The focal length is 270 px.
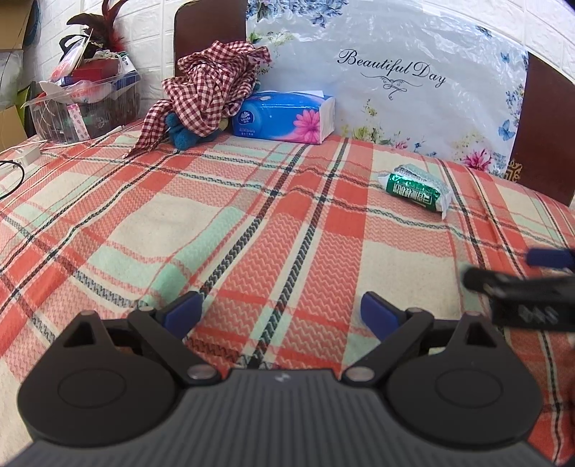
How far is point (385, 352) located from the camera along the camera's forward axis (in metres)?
0.066

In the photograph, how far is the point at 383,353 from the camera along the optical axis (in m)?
0.066

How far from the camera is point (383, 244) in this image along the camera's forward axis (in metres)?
0.193

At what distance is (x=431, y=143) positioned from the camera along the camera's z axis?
14.43 inches

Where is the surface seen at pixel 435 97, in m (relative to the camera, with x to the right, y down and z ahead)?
(0.236, -0.206, 0.322)

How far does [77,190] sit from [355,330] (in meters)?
0.313

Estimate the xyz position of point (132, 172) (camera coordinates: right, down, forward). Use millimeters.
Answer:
(-170, -69, 270)

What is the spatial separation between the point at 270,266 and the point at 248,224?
46mm

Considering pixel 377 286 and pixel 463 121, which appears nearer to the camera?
pixel 377 286

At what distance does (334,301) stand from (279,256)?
48 mm

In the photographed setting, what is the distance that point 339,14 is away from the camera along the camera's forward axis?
29.6 cm

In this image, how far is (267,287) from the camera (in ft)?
0.513

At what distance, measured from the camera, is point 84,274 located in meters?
0.152

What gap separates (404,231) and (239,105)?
26.7 centimetres

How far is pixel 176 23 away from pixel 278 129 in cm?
32.9

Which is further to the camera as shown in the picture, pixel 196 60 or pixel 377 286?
pixel 196 60

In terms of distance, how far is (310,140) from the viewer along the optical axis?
1.121ft

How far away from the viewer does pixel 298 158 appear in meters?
0.304

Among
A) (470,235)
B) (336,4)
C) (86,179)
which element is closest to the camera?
(470,235)

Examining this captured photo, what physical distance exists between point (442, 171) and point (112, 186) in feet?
1.335

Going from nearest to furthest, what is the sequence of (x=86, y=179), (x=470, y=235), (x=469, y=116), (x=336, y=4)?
1. (x=470, y=235)
2. (x=86, y=179)
3. (x=336, y=4)
4. (x=469, y=116)

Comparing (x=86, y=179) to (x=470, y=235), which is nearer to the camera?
(x=470, y=235)

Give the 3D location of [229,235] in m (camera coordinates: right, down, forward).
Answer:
(-0.037, 0.002, 0.193)
